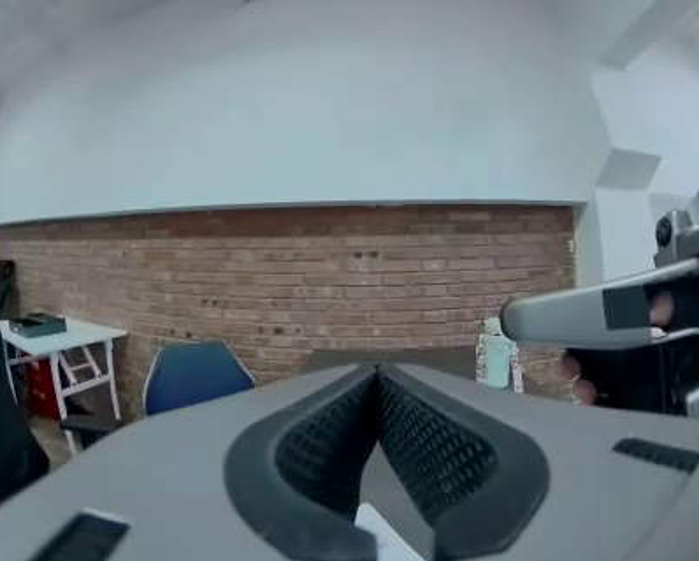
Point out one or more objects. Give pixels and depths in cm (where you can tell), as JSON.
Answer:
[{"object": "small white table", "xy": [58, 342]}, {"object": "blue chair", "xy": [197, 371], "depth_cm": 110.9}]

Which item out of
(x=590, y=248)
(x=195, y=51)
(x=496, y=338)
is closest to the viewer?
(x=496, y=338)

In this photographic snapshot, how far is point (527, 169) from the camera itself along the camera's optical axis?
1.07 m

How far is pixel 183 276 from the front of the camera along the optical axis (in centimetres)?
143.4

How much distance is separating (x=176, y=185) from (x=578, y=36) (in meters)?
2.48

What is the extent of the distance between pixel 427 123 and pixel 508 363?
43.02 inches

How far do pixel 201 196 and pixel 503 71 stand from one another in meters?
1.77

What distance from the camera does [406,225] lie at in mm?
1296

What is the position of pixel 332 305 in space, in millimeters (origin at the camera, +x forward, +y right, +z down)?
(1354, -84, 124)

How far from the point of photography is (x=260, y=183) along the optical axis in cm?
120.4

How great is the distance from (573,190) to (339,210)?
4.076ft

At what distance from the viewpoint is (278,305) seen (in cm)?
138.3

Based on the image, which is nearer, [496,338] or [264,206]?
[496,338]

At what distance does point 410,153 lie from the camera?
1.13 m

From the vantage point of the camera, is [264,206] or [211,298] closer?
[264,206]

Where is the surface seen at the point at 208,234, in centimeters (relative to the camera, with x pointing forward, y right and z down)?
(140.5, -79.6, -23.4)

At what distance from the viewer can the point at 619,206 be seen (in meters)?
0.96

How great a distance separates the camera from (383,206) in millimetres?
1302
